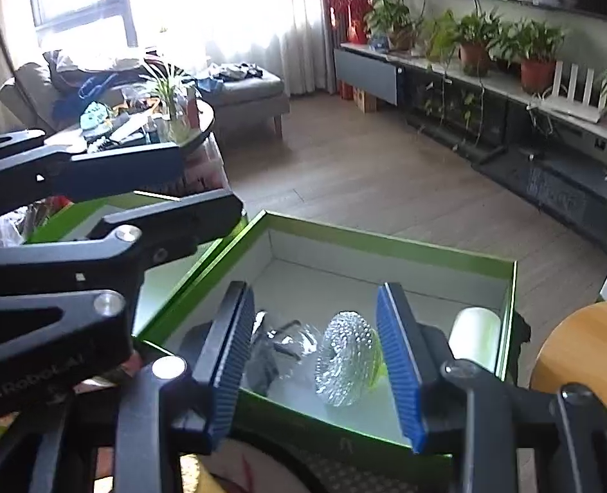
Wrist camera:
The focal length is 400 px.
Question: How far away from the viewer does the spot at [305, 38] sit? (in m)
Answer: 2.43 metres

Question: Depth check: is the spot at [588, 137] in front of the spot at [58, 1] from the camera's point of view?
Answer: yes

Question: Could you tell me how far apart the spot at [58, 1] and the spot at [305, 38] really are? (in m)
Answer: 1.73 metres

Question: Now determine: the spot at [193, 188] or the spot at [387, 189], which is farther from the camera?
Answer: the spot at [387, 189]

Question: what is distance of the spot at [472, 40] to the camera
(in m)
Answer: 1.36 metres

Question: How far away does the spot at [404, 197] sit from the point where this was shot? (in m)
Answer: 1.51 metres

